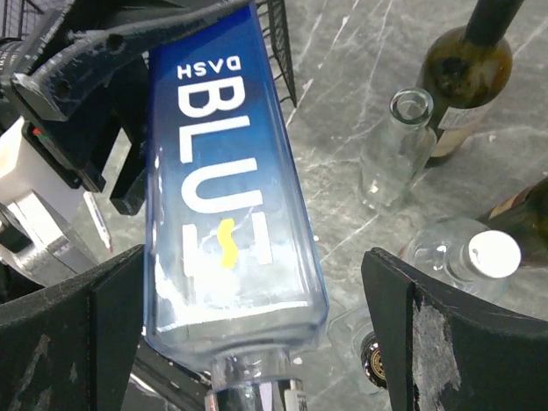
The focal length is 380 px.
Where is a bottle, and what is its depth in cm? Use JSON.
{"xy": [466, 68], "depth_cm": 31.7}
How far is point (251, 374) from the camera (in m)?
0.120
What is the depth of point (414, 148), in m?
0.305
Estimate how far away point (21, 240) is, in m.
0.162
